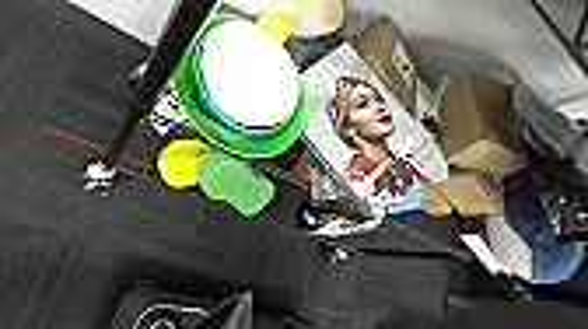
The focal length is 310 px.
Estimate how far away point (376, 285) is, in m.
1.452
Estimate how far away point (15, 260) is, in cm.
74.2
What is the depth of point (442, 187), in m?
0.680
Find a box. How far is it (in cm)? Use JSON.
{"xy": [481, 148], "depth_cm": 55.6}
